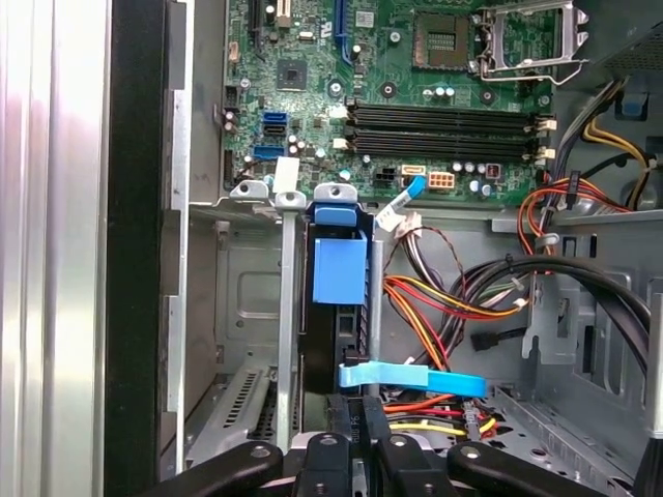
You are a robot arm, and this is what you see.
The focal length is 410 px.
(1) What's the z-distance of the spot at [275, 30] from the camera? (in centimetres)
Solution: Looks like 29.5 cm.
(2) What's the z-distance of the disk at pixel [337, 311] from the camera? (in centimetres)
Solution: Looks like 16.8 cm.
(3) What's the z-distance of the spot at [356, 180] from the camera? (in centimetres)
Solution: Looks like 30.2 cm.
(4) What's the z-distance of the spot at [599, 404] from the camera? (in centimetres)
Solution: Looks like 24.8 cm.
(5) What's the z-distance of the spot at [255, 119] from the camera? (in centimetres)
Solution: Looks like 29.7 cm.
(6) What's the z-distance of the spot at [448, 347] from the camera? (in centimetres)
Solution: Looks like 25.7 cm.
